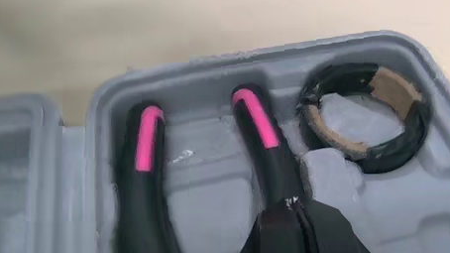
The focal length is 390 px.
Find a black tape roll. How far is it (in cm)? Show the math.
Pixel: (373, 79)
Opposite edges: (313, 75), (418, 149)
Span in pixels = √((418 - 313)² + (149 - 75)²) = 128 px
True span ≈ 4.5 cm
Depth = focal length · true span / span in pixels = 390 · 4.5 / 128 = 13.7 cm
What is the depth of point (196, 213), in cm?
12.3
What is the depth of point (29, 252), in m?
0.109
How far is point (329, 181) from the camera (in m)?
0.122
